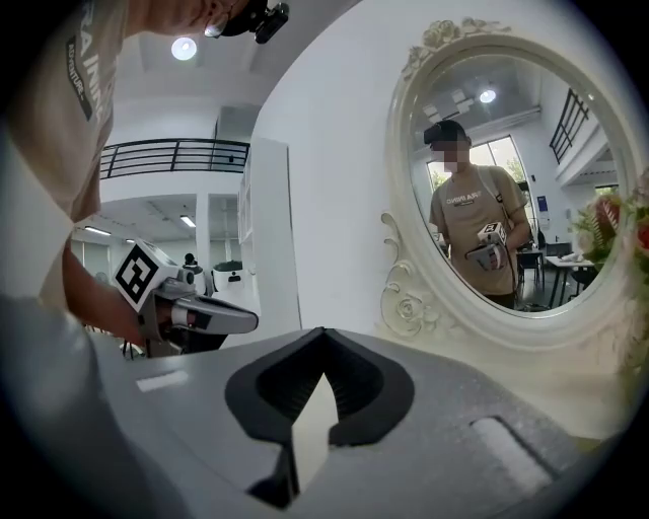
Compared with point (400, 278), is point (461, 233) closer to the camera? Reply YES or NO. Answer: YES
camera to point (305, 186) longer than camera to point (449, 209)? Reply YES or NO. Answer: YES
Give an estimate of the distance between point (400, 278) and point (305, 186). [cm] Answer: The Euclidean distance from point (400, 278) to point (305, 186) measures 64.9 cm.
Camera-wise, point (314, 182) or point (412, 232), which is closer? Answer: Between point (314, 182) and point (412, 232), the one that comes first in depth is point (412, 232).
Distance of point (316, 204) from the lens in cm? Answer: The z-distance from the camera to point (316, 204) is 66.5 cm.
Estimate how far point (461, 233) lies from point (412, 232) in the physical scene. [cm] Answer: The straight-line distance between point (412, 232) and point (461, 233) is 10.1 cm.
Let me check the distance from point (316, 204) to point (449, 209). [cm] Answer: The real-world distance between point (316, 204) and point (449, 209) is approximately 51.9 cm.
